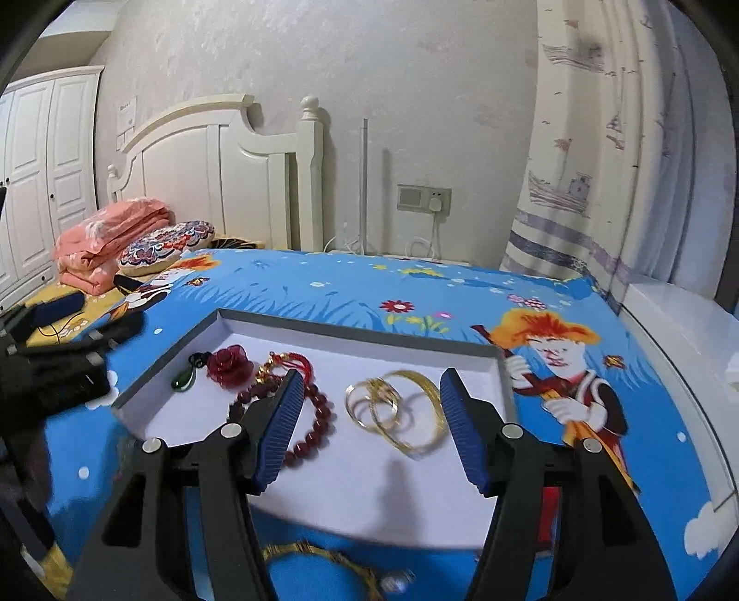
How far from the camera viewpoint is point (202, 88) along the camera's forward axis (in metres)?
0.818

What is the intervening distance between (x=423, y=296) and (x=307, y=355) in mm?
190

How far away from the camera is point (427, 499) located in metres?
0.145

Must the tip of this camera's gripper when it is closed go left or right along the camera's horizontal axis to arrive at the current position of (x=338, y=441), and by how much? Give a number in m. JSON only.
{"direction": "left", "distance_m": 0.025}

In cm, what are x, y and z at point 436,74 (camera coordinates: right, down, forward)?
(20.6, -73.6, 66.9)

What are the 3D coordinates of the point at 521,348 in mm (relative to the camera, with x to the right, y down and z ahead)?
(164, 47, 281)

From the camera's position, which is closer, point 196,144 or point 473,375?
point 473,375

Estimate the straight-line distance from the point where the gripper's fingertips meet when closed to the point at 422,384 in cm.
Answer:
8.8

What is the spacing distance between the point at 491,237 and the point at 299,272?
2.299 feet

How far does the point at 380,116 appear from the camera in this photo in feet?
2.564

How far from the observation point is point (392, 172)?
2.833 ft

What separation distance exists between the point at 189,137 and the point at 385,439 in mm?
1352

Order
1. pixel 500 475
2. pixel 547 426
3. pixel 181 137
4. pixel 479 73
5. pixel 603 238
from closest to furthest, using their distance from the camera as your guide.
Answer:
pixel 500 475 → pixel 547 426 → pixel 603 238 → pixel 479 73 → pixel 181 137

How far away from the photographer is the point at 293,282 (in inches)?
16.49

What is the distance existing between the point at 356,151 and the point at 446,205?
34.8cm

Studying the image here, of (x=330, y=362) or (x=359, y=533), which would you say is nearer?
(x=359, y=533)

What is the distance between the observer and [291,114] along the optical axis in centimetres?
83.1

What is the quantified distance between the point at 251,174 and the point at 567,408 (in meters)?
1.123

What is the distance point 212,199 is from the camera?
3.323ft

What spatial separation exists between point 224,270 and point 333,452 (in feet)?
1.270

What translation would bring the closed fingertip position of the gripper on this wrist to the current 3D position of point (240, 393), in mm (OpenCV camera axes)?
(-104, 32, 69)

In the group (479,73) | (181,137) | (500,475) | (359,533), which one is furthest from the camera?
(181,137)

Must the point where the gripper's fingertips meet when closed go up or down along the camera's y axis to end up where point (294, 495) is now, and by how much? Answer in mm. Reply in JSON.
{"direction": "down", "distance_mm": 82}

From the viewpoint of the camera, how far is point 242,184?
953 millimetres

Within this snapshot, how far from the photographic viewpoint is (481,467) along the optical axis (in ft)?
0.214

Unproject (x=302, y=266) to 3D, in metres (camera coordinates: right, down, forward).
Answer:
(-0.116, -0.066, 0.466)

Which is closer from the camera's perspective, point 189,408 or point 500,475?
point 500,475
